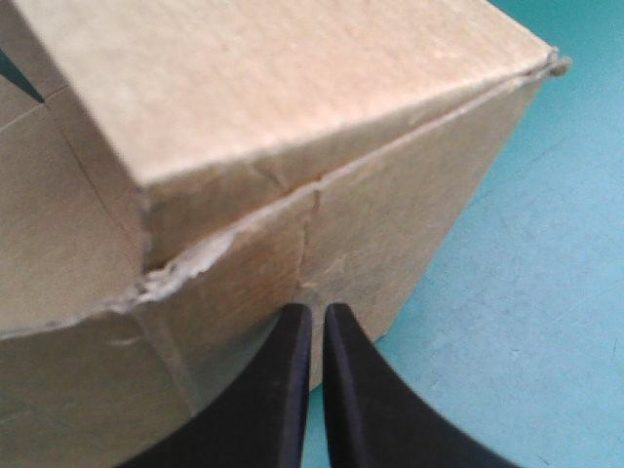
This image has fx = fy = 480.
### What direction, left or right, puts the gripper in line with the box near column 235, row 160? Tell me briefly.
To grasp the box near column 235, row 160, the jaws have to slide left.

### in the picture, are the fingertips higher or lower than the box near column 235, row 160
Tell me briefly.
The fingertips are lower in the picture.

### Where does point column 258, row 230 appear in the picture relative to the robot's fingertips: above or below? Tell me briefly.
In the picture, point column 258, row 230 is above the robot's fingertips.

